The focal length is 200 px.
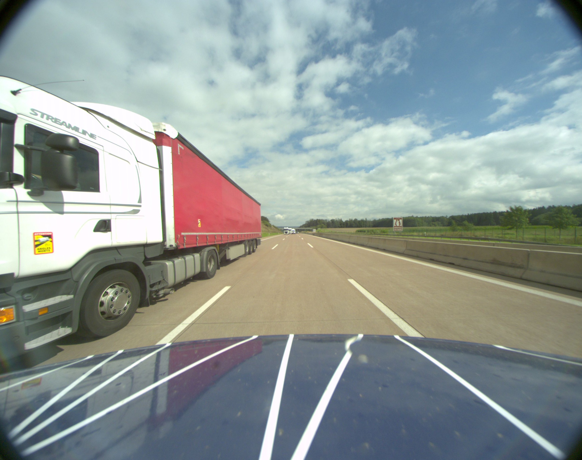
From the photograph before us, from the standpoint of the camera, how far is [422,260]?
987 centimetres

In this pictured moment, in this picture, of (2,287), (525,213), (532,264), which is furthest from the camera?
(525,213)

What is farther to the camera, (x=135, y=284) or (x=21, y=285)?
(x=135, y=284)

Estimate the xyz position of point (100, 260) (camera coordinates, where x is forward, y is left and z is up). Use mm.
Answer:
(3044, 2861, -422)

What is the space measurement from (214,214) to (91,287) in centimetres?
457

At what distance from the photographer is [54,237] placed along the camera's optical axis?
2.47 m

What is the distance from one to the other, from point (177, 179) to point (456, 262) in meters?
10.0

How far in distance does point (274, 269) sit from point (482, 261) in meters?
7.49

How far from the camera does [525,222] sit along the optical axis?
48.9 m

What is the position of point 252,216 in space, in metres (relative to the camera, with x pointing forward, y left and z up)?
(14.06, 2.75, 1.06)

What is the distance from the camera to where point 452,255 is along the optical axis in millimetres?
8216

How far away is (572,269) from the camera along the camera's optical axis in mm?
4683

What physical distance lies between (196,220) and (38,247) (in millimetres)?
3634

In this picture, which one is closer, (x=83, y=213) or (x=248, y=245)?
(x=83, y=213)

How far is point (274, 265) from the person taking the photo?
389 inches

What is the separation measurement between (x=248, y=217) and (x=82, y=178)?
10426mm

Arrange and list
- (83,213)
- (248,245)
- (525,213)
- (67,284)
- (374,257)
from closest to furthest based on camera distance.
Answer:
1. (67,284)
2. (83,213)
3. (374,257)
4. (248,245)
5. (525,213)

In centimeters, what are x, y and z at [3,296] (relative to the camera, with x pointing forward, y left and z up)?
(215, 304, -68)

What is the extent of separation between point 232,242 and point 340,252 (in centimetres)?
798

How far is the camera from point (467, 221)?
204 ft

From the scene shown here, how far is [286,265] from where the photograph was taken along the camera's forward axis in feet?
31.6

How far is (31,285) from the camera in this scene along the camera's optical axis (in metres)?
2.27

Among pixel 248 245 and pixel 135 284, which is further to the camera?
pixel 248 245
